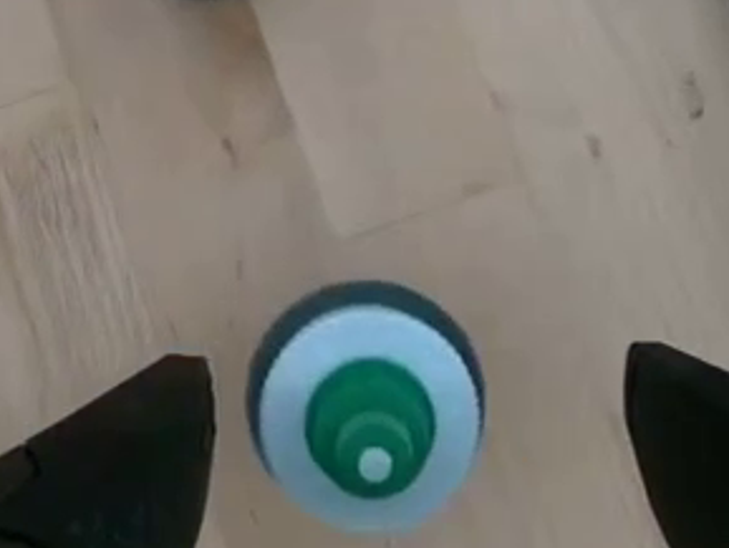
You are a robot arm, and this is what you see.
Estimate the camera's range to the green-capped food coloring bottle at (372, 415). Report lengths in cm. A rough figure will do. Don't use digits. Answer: nine centimetres
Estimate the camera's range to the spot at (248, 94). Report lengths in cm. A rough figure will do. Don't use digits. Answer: twenty centimetres
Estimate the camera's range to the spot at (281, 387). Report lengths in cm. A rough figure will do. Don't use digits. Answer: ten centimetres
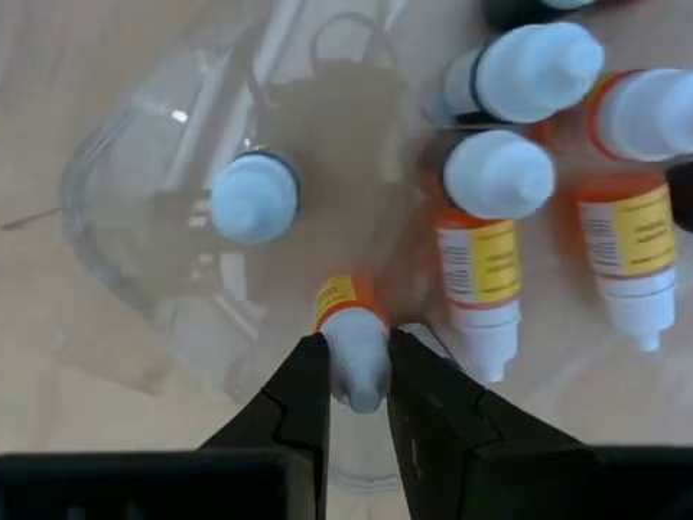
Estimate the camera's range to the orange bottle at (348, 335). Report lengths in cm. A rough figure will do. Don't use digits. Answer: ten centimetres
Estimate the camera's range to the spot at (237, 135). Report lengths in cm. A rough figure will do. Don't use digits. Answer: twelve centimetres
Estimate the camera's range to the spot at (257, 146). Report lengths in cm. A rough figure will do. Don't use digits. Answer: twelve centimetres
